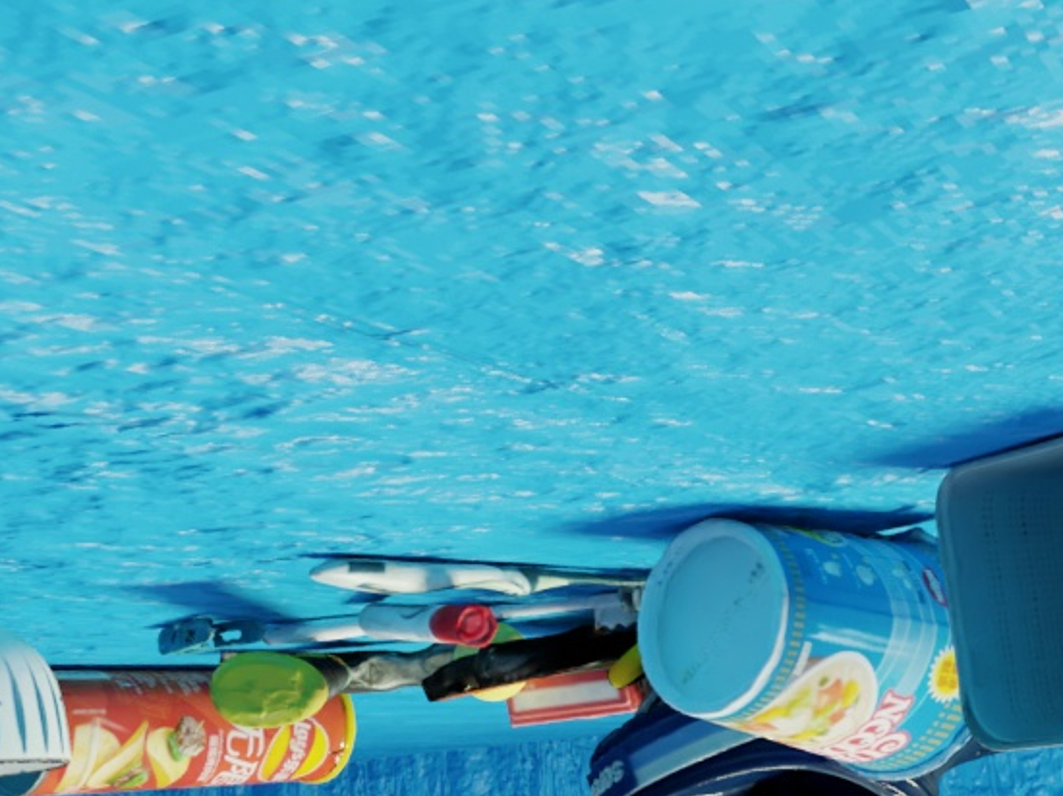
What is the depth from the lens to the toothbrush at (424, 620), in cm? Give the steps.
Edge pixels: (260, 631), (634, 610)
Real size across the view ≈ 17.5 cm
Size in the image = √((634 - 260)² + (631 - 610)²) = 375 px
Focal length ≈ 1770 px
Depth = focal length × real size / size in the image = 1770 × 17.5 / 375 = 82.6 cm
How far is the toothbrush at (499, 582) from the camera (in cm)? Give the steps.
Edge pixels: (311, 574), (642, 586)
Real size across the view ≈ 13.0 cm
Size in the image = √((642 - 311)² + (586 - 574)²) = 331 px
Depth = focal length × real size / size in the image = 1770 × 13.0 / 331 = 69.5 cm
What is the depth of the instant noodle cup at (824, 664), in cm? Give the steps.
Edge pixels: (639, 649), (955, 649)
Real size across the view ≈ 11.6 cm
Size in the image = 955 - 639 = 316 px
Depth = focal length × real size / size in the image = 1770 × 11.6 / 316 = 65.0 cm
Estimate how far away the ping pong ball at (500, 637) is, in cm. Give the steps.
Edge pixels: (516, 627), (480, 702)
Real size across the view ≈ 4.3 cm
Size in the image = √((516 - 480)² + (702 - 627)²) = 83 px
Depth = focal length × real size / size in the image = 1770 × 4.3 / 83 = 91.7 cm
